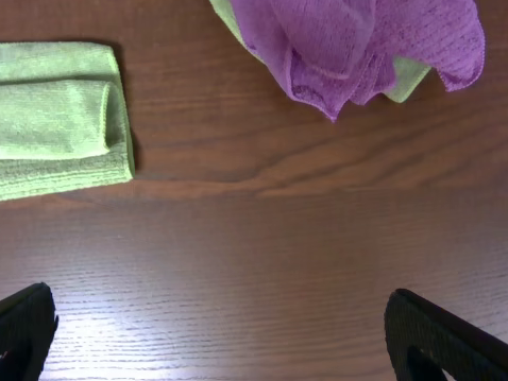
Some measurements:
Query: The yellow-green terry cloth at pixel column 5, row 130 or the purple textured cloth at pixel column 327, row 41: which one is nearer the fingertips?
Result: the purple textured cloth
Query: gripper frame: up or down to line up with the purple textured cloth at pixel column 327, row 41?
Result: up
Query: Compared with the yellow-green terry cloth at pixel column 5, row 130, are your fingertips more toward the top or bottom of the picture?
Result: bottom
